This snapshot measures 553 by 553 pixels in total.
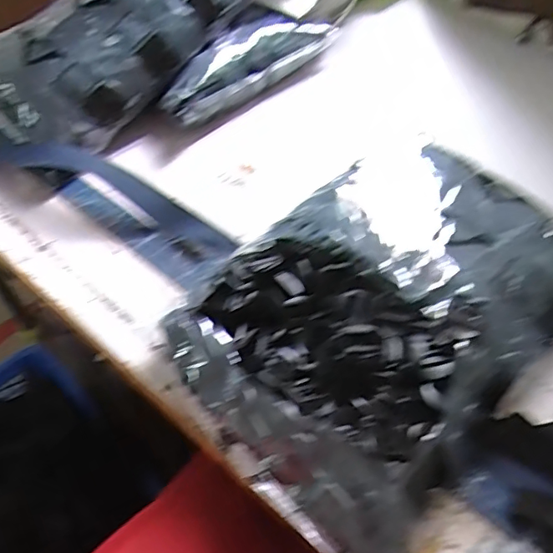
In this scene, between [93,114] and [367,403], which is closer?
[367,403]

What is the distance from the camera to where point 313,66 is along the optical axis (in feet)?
2.477

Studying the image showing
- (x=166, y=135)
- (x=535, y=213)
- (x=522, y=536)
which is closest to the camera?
(x=522, y=536)

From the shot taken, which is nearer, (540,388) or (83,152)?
(540,388)

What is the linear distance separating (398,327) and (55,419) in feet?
2.193

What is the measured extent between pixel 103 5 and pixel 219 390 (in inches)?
19.75

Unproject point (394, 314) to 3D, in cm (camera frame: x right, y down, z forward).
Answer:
(9.9, 3.2, 43.8)

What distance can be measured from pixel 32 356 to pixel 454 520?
2.710ft

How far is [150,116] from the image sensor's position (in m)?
0.652

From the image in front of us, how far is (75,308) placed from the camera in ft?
1.684

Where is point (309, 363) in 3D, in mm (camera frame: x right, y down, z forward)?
(27, 72, 434)

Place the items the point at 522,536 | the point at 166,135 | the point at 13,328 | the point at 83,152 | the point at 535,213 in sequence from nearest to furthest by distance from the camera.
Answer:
1. the point at 522,536
2. the point at 535,213
3. the point at 83,152
4. the point at 166,135
5. the point at 13,328

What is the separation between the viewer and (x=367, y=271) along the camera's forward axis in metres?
0.463

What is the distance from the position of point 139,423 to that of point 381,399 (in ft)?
1.769

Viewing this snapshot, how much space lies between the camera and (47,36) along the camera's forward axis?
2.104 feet

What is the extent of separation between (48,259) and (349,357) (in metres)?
0.332

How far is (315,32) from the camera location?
28.80 inches

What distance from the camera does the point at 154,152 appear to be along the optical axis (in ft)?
2.163

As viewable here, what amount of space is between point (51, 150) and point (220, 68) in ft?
0.742

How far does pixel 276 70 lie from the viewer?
0.700 metres

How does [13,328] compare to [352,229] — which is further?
[13,328]

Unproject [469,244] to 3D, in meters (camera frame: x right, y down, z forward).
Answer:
(0.168, -0.028, 0.456)

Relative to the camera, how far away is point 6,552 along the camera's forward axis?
72.4cm
